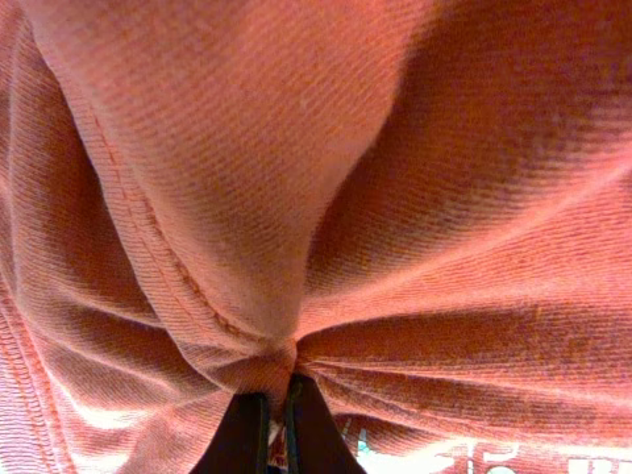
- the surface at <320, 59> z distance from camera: 7.1 centimeters.
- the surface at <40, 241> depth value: 9.0 centimeters.
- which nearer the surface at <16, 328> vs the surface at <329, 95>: The surface at <329, 95>.
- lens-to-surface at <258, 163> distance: 7.5 centimeters.
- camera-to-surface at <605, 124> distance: 7.6 centimeters.
